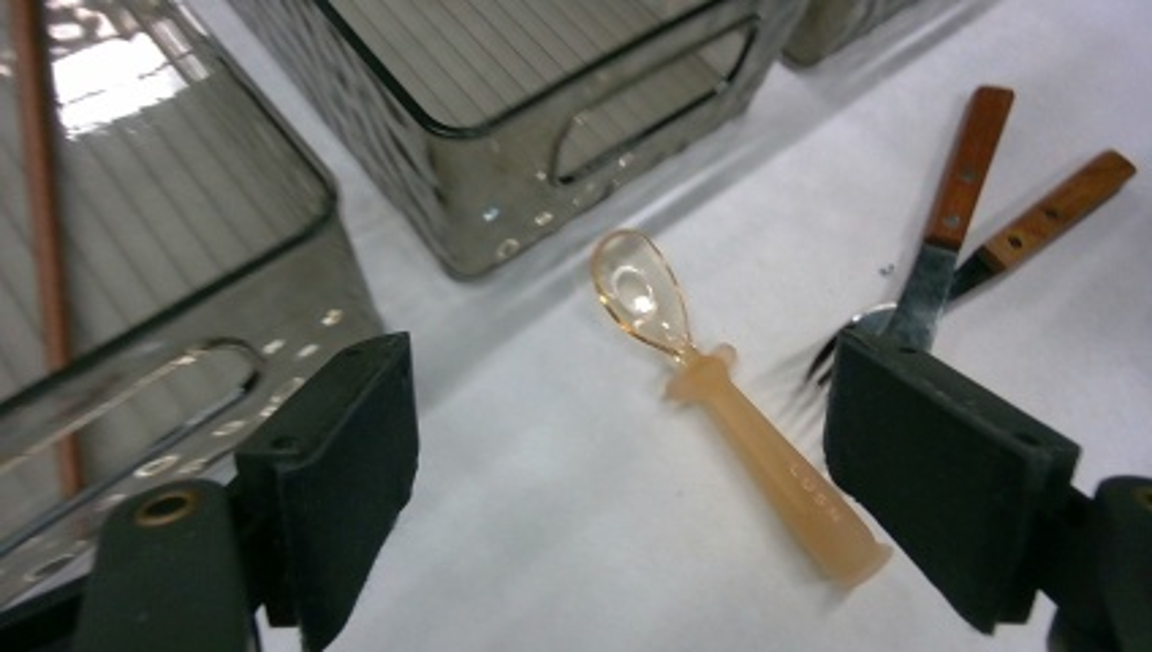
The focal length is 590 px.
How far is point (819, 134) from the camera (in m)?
0.251
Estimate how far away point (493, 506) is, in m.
0.176
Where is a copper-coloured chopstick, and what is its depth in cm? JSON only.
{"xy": [31, 31], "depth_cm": 21.2}
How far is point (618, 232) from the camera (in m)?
0.219
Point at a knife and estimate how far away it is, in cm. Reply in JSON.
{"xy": [922, 302], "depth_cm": 21.5}
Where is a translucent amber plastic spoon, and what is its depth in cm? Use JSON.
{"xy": [637, 289], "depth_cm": 21.1}
